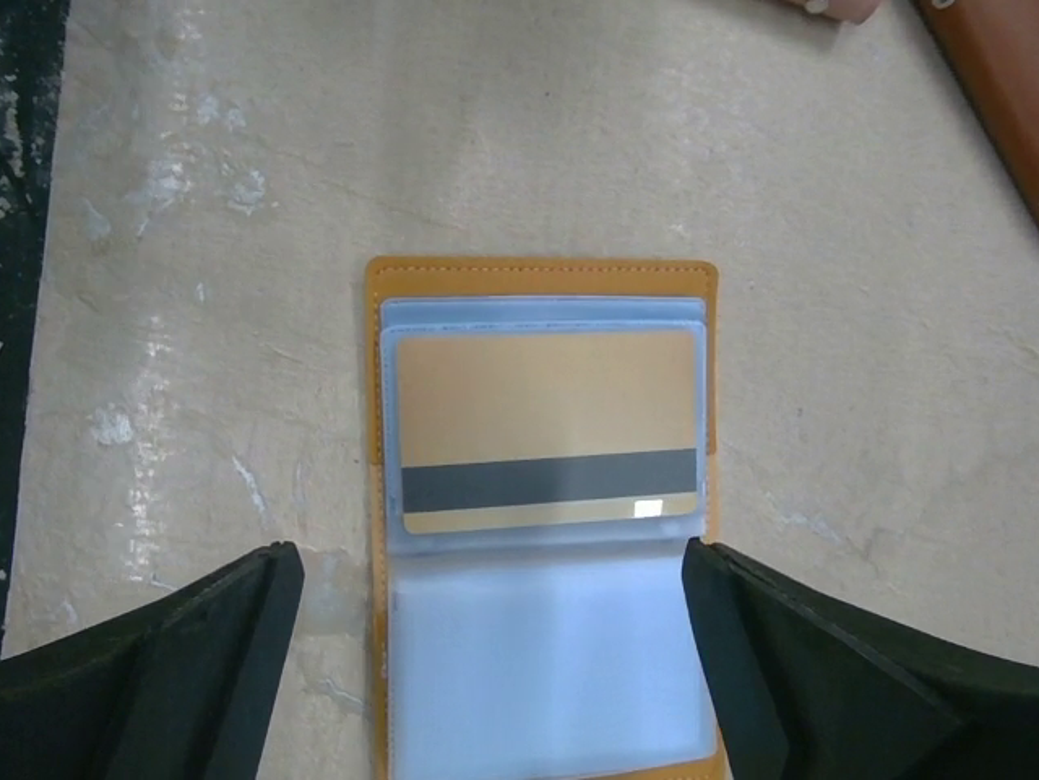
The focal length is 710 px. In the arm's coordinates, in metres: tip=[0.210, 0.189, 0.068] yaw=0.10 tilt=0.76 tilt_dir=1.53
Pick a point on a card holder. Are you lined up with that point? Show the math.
Card holder: at (543, 486)
Spot straight below the gripper: (465, 529)
Error right in the picture ≈ 0.021 m
Error up in the picture ≈ 0.011 m
Picture right, in the arm's axes = (cos(yaw), sin(yaw)) = (cos(0.10), sin(0.10)) = (0.995, 0.100)
Picture up, in the arm's axes = (-sin(yaw), cos(yaw)) = (-0.100, 0.995)
Move = error right × picture right + error up × picture up = 0.021 × (0.995, 0.100) + 0.011 × (-0.100, 0.995) = (0.020, 0.013) m
New position = tip + move = (0.210, 0.189) + (0.020, 0.013) = (0.230, 0.202) m
Distance to move = √(0.020² + 0.013²) = 0.024 m
Lined up (within 0.02 m)? 0.024 ≥ 0.02, so no
